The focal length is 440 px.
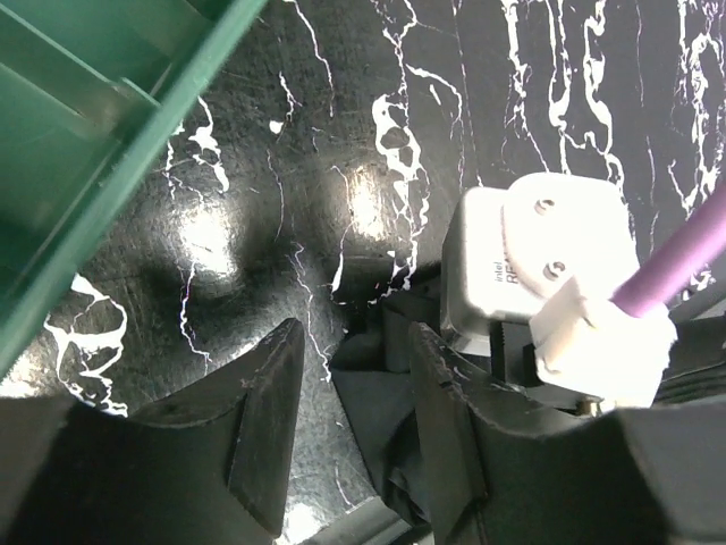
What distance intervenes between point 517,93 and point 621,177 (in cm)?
11.9

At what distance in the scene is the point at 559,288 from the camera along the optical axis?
0.09m

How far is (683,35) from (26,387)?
473 mm

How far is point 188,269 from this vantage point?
0.593ft

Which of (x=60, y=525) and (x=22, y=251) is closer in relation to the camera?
(x=60, y=525)

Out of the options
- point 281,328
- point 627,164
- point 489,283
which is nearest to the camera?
point 489,283

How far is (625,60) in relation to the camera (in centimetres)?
31.0

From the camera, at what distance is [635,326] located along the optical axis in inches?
3.24

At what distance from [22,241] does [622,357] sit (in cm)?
18.3

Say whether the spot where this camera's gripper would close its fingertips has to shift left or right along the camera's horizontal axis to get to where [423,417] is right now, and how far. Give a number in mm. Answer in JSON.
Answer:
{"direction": "right", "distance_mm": 19}

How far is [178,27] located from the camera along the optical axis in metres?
0.17

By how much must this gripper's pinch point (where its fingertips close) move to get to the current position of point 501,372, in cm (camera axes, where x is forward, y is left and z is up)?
(-5.0, -3.3, -0.2)

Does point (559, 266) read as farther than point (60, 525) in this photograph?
Yes

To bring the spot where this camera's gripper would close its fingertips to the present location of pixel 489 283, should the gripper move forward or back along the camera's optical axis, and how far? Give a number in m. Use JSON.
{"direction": "back", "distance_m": 0.049}

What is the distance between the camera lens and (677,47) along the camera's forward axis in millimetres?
340

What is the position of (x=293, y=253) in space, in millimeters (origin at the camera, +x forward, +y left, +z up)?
(202, 33, 10)

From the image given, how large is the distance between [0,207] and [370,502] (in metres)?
0.21

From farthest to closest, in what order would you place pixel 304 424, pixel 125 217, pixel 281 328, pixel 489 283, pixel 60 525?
pixel 304 424
pixel 125 217
pixel 281 328
pixel 489 283
pixel 60 525

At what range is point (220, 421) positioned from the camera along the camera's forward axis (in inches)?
2.63

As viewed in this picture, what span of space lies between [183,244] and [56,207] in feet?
0.15

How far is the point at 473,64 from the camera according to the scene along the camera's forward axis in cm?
24.3

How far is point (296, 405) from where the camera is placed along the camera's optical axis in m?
0.14

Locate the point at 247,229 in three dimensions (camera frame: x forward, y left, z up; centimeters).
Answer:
(19.1, 5.0, 2.0)

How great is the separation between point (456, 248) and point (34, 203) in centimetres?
14.4

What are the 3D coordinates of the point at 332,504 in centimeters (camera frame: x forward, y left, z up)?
(22.6, 1.6, -11.7)

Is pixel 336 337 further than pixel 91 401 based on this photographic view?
Yes

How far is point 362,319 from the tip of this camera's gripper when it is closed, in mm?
75
